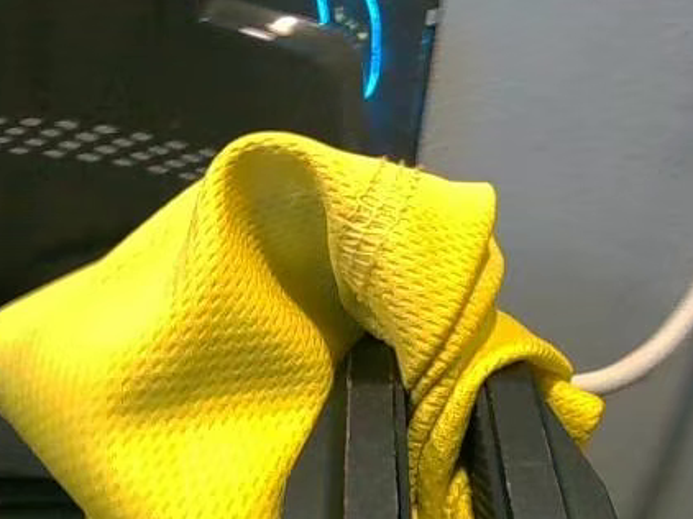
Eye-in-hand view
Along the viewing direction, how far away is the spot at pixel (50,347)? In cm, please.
That's 9.6cm.

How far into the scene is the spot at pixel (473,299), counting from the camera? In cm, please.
It's roughly 8.6cm from the lens.

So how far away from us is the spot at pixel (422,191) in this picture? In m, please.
Somewhere near 0.090m.

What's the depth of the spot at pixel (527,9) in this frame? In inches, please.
Close to 18.6in.

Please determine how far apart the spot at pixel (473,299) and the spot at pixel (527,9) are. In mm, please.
It's about 442mm.

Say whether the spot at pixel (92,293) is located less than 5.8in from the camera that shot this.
Yes

